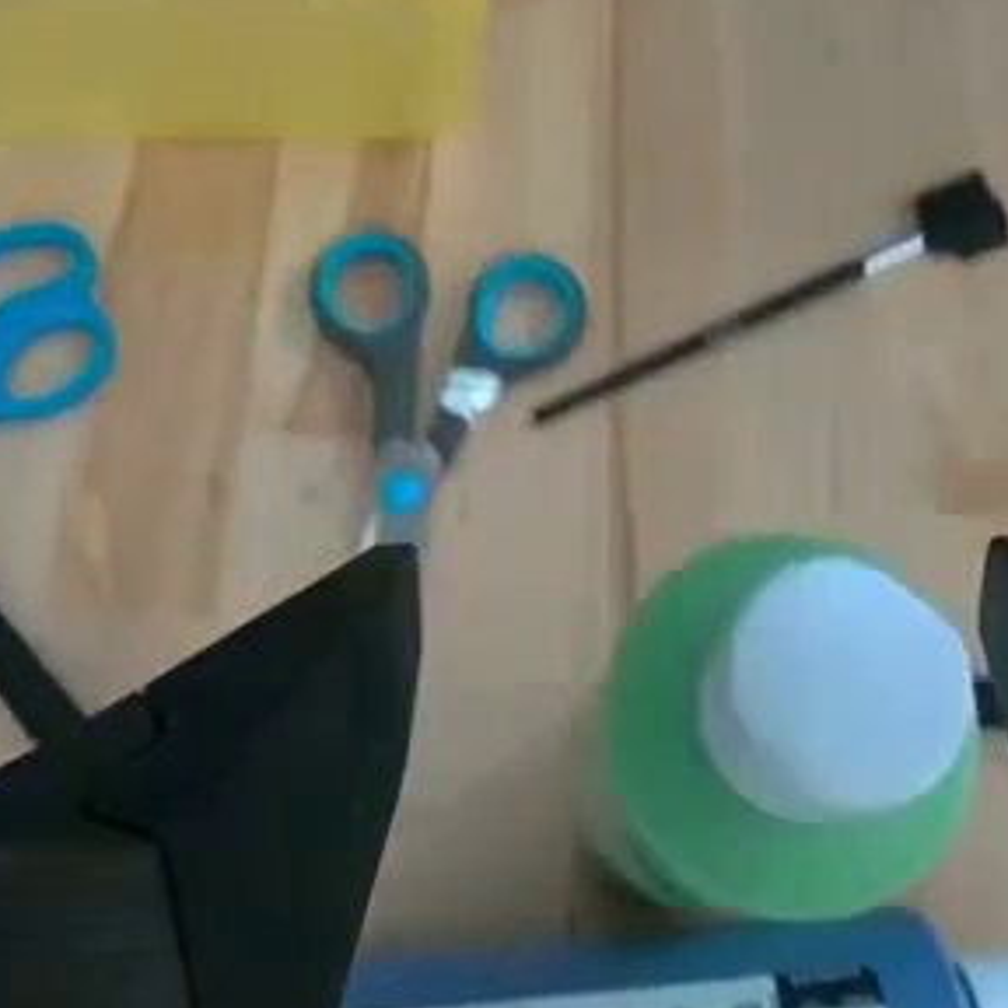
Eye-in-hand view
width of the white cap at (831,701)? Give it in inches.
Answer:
About 1.0 inches.
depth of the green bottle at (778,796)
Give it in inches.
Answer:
About 4.7 inches.
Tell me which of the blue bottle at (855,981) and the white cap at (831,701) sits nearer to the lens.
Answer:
The white cap.
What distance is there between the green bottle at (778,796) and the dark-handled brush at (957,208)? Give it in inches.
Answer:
About 10.0 inches.
